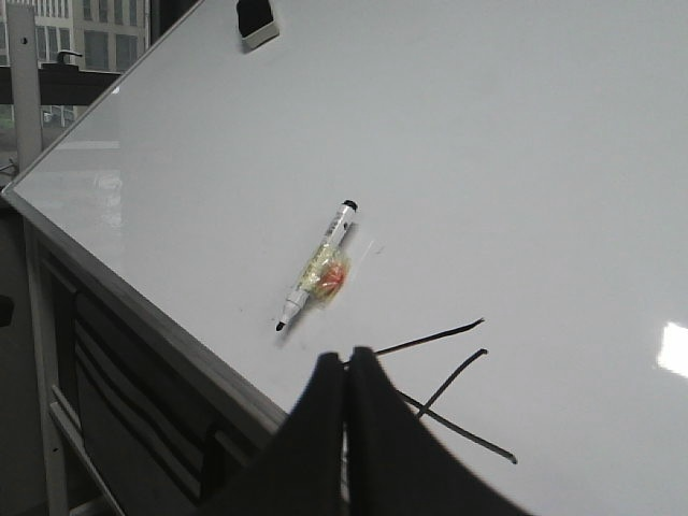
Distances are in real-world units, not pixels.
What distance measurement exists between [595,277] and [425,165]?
0.19 meters

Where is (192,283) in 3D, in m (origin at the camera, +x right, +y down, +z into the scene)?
(-0.157, 0.037, 0.533)

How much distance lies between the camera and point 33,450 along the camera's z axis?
1.09 meters

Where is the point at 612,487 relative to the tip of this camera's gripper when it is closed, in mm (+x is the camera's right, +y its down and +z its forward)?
(140, 97, 167)

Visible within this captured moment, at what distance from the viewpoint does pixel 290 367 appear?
0.42 metres

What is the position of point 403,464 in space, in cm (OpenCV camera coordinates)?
(0.7, 2.9, 7.1)

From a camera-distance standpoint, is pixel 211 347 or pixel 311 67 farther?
pixel 311 67

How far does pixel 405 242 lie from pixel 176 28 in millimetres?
751

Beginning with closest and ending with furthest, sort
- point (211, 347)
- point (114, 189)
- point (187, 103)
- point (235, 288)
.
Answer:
point (211, 347) → point (235, 288) → point (114, 189) → point (187, 103)

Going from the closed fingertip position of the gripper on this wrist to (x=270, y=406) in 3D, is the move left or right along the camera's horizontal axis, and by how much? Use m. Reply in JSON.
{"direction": "left", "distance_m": 0.061}

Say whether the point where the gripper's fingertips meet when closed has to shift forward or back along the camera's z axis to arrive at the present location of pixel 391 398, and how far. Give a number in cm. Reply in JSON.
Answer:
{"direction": "back", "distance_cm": 2.6}

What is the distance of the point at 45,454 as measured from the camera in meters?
1.09

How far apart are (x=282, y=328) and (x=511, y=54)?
1.126 ft

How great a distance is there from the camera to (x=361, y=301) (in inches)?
16.88

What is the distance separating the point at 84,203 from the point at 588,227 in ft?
2.12

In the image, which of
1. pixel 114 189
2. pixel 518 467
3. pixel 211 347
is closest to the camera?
pixel 518 467

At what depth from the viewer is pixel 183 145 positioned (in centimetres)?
70.7

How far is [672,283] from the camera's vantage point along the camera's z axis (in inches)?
13.04

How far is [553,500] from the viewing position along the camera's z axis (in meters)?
0.29

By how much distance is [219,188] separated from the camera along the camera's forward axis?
61.2 cm

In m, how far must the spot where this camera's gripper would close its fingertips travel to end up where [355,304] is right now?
0.31

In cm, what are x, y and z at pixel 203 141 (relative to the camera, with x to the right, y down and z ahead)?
(-19.0, -13.8, 69.1)

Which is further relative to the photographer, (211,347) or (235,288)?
(235,288)

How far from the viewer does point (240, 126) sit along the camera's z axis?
0.67m

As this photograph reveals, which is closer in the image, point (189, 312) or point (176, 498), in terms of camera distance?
point (189, 312)

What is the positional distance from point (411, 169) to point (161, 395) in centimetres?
39.6

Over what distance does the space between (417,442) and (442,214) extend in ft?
1.24
